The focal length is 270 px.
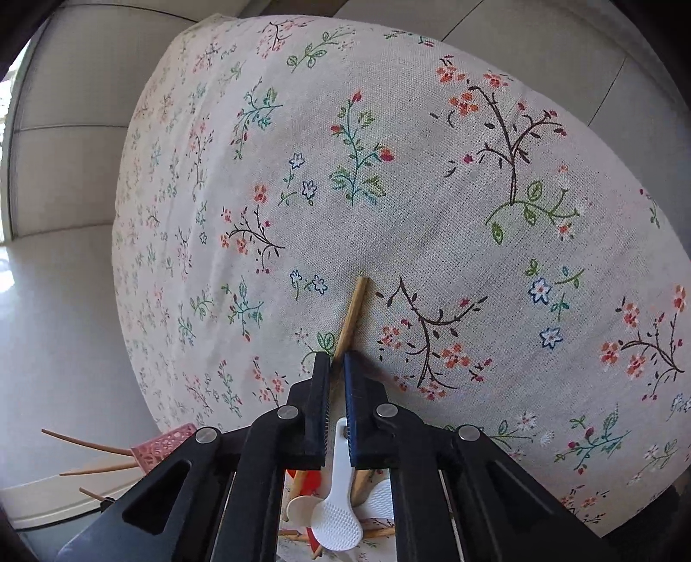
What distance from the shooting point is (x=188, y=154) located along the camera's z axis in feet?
0.624

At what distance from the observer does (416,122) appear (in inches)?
3.46

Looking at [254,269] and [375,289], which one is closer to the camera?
[375,289]

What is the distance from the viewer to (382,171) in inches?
3.98

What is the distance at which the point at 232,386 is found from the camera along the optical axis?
198 millimetres

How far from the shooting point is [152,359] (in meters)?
0.348

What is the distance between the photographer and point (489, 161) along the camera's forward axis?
3.03 inches

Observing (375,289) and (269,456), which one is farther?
(375,289)

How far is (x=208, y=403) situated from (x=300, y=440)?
0.218 m

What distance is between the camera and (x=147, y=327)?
0.332 meters

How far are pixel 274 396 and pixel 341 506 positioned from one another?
9.7cm

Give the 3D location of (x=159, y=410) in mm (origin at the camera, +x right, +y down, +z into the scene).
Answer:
(-336, 222, 380)

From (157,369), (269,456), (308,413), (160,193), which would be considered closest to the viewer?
(269,456)

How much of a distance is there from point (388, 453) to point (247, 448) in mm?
41

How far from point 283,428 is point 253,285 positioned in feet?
0.337

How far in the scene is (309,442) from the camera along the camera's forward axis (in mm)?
72

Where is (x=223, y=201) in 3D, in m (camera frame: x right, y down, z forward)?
(-0.078, -0.062, 0.162)
